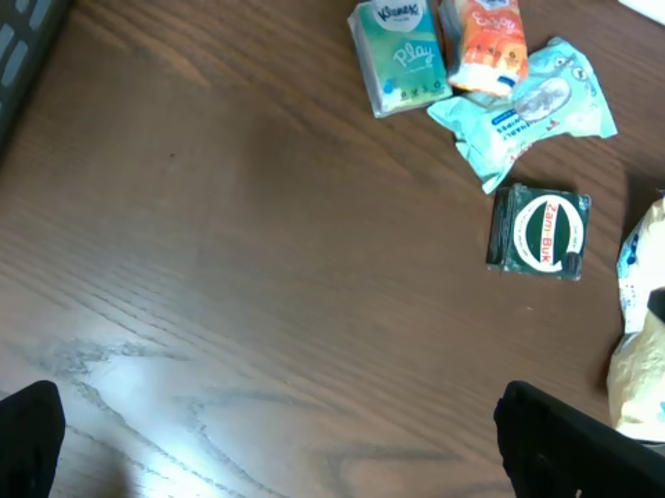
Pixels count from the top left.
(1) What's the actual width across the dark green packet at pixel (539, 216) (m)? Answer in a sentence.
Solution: The real width of the dark green packet at pixel (539, 216) is roughly 0.065 m.
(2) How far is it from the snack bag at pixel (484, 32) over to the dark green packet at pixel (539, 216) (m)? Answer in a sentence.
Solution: The actual distance between the snack bag at pixel (484, 32) and the dark green packet at pixel (539, 216) is close to 0.133 m.
